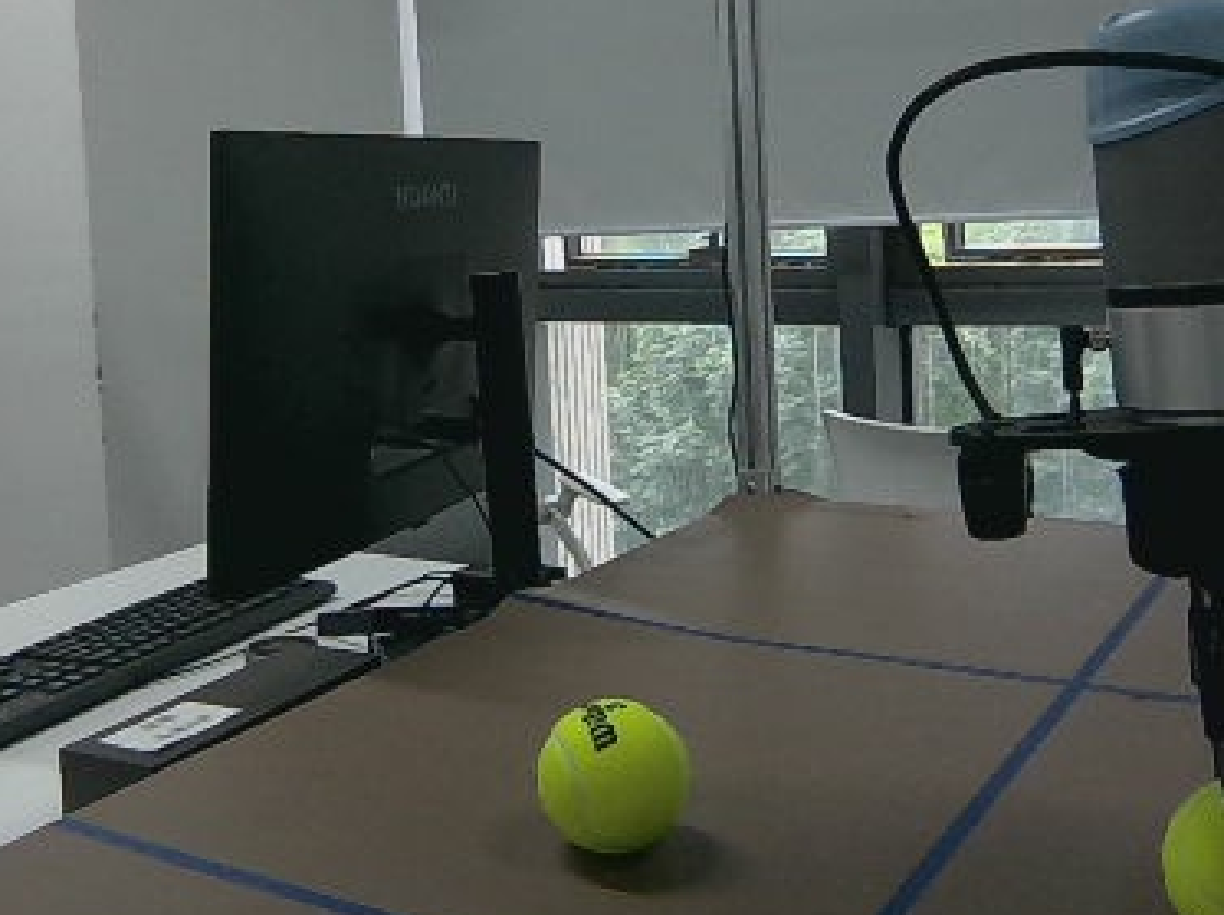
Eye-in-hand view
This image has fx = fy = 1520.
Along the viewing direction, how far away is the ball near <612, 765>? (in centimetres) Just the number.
66.9

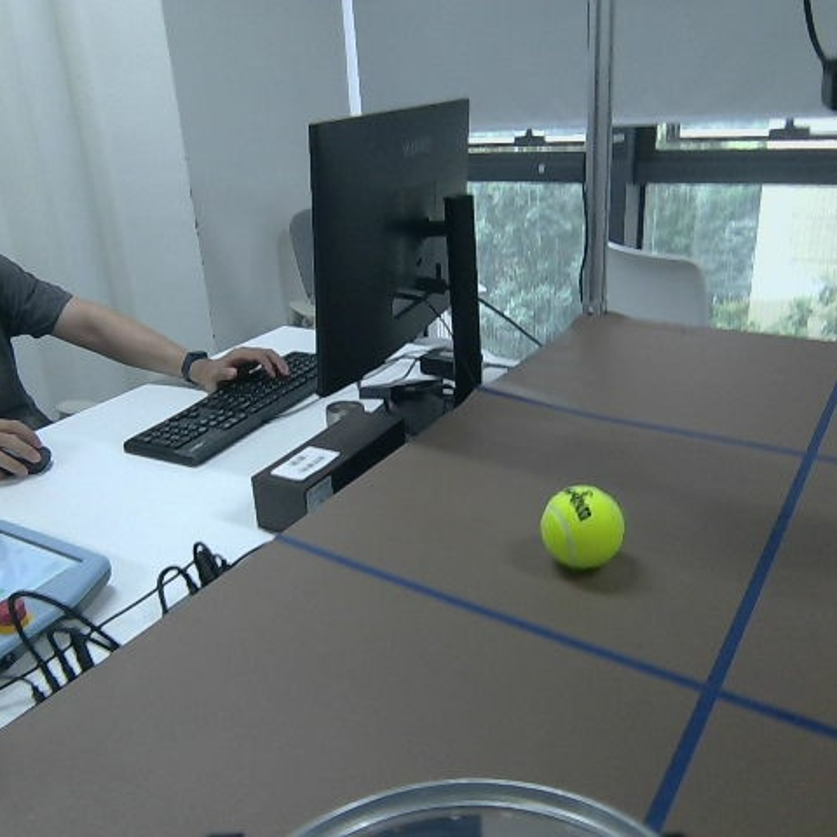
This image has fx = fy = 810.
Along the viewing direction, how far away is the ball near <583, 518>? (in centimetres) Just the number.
65.9

